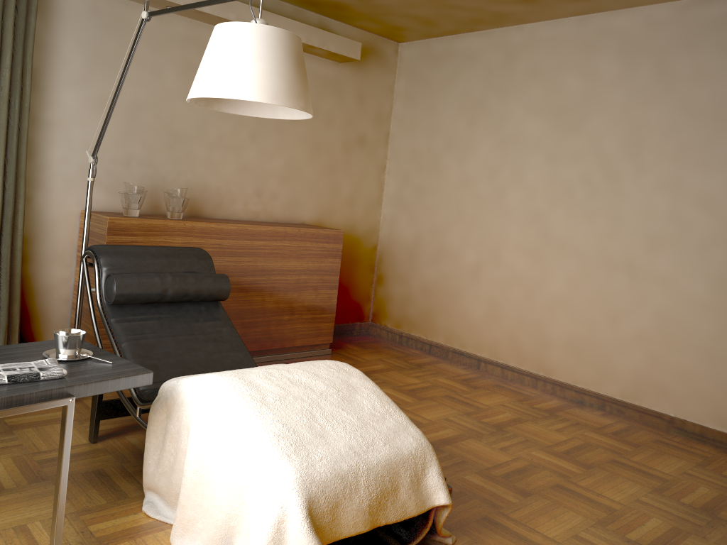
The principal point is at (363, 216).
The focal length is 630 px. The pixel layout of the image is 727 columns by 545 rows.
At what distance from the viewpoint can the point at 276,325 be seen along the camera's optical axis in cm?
414

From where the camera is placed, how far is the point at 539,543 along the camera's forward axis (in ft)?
7.19

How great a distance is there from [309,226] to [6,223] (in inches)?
78.9

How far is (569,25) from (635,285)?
1743 mm

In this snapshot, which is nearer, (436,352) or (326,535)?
(326,535)

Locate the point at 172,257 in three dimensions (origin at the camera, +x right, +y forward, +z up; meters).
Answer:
(-0.91, 2.99, -0.20)

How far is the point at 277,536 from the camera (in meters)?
1.64

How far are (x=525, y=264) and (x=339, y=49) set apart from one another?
2.03 meters

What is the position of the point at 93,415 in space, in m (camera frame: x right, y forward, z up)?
(-1.13, 2.62, -0.83)

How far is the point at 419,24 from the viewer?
15.3 feet

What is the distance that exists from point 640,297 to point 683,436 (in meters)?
0.79

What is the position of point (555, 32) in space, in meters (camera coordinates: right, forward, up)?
(1.29, 4.22, 1.24)

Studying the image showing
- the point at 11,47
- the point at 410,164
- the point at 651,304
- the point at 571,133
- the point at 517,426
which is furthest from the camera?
the point at 410,164

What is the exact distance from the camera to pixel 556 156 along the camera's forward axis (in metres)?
4.16

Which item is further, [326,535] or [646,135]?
[646,135]

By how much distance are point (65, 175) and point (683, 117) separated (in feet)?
11.7

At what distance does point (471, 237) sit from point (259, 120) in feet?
5.75

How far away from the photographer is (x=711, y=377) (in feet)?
11.2

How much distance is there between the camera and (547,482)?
8.88 feet

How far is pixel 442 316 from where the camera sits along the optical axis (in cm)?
478

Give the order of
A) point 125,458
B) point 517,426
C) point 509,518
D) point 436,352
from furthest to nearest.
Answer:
point 436,352 > point 517,426 > point 125,458 > point 509,518

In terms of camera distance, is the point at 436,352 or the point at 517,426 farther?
the point at 436,352

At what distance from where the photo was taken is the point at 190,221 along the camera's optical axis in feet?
12.1
